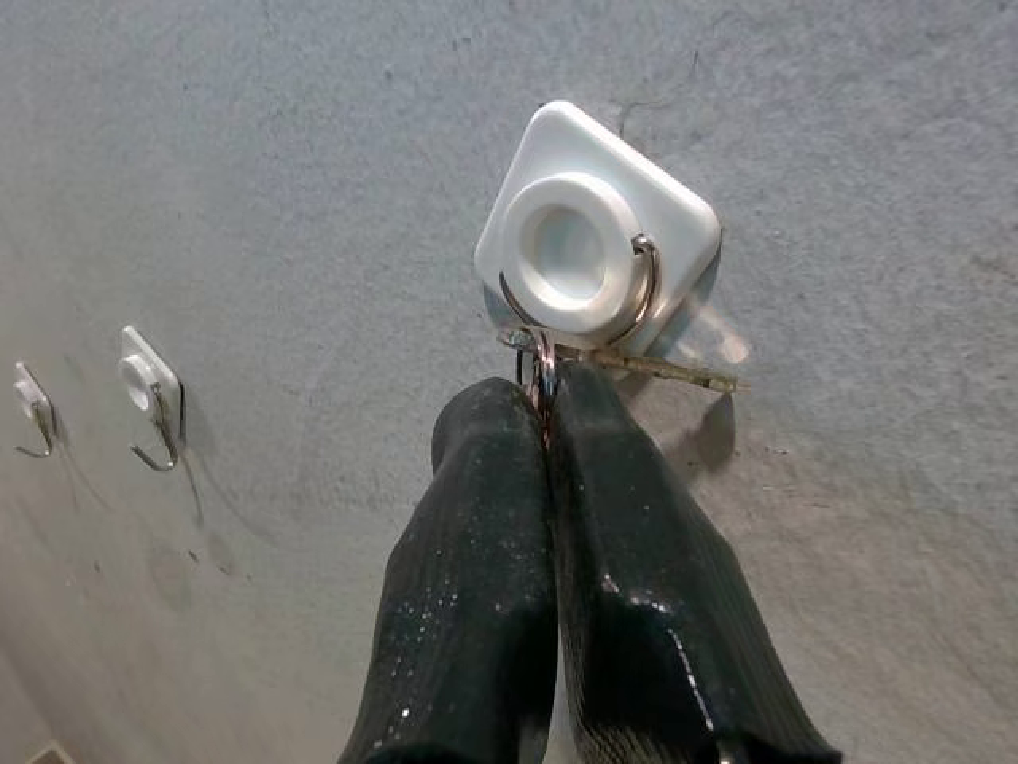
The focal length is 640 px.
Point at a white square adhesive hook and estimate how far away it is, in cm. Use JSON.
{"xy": [595, 245], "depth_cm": 11.9}
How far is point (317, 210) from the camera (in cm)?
17.7
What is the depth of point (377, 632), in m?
0.061
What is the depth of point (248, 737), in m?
0.391
